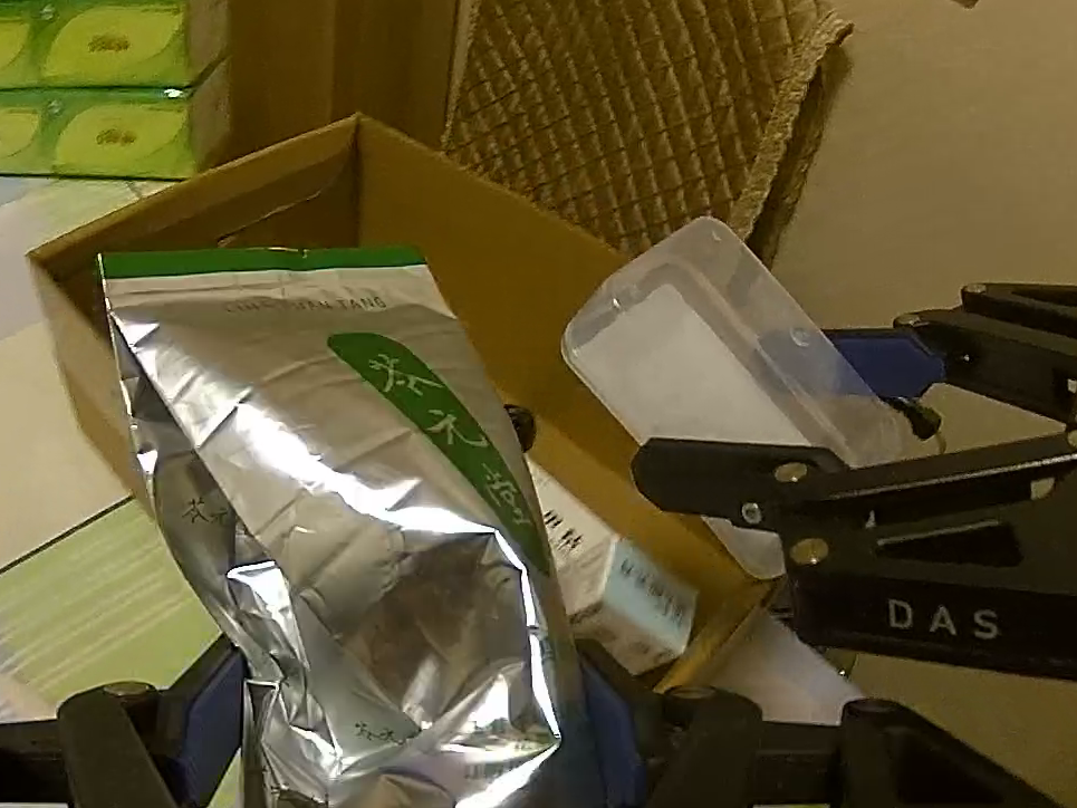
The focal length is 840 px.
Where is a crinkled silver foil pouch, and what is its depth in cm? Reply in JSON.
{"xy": [342, 510], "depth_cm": 12.5}
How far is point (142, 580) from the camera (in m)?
0.392
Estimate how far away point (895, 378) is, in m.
0.194
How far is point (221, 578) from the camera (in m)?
0.132
